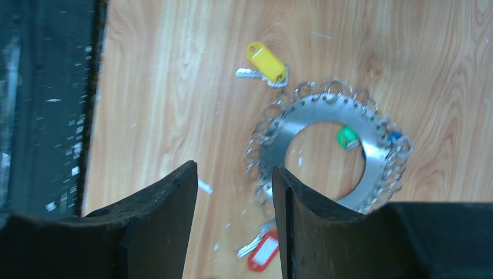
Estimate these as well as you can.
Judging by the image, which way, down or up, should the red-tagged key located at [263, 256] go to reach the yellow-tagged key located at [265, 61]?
Up.

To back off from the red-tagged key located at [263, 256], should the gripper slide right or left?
Left.

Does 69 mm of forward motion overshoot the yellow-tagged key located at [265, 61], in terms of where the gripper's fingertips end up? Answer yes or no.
No.

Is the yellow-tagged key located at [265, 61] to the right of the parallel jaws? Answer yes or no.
Yes.

